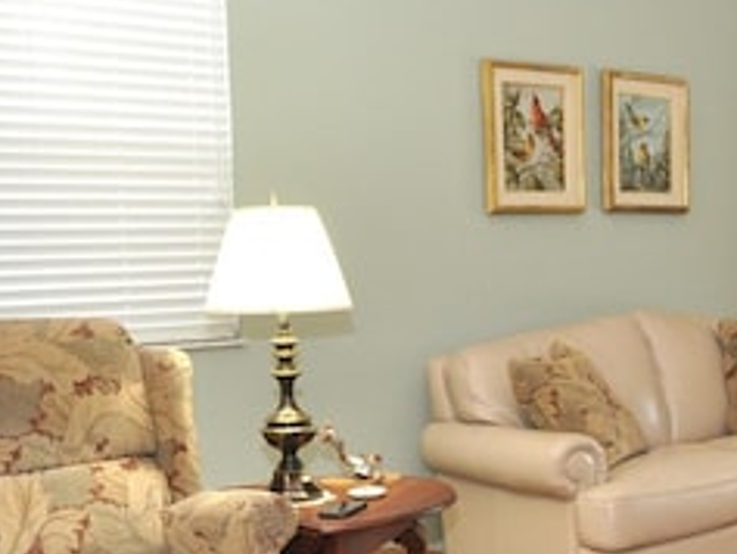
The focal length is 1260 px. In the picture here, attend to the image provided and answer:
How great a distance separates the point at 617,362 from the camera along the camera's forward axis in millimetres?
4635

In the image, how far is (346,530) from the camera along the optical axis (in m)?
3.31

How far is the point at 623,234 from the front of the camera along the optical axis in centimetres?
519

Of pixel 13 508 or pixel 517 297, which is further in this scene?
pixel 517 297

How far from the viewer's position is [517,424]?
4.32 meters

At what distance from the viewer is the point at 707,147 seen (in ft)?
17.9

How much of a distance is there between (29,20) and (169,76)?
0.42 m

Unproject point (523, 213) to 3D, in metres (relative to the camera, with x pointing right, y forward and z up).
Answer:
(0.61, 4.88, 0.25)

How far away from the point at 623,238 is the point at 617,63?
71 cm

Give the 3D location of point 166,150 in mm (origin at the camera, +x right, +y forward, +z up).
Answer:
(-607, 4165, 386)

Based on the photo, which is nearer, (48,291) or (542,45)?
(48,291)

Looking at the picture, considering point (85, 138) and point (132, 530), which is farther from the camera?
point (85, 138)

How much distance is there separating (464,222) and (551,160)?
0.49 meters

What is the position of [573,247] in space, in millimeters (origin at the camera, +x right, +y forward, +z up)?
(827, 5040, 122)

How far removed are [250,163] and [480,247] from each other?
974mm

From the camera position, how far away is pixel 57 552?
3.18 m

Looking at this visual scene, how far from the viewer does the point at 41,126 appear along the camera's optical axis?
397 cm

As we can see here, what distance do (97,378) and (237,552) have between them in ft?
2.17

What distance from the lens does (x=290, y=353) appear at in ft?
11.9

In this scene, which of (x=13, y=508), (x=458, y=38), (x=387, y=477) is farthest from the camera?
(x=458, y=38)

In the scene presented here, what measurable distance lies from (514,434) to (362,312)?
76 centimetres

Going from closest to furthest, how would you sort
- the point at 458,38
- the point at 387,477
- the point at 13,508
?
the point at 13,508 → the point at 387,477 → the point at 458,38

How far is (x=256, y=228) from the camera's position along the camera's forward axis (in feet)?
11.5
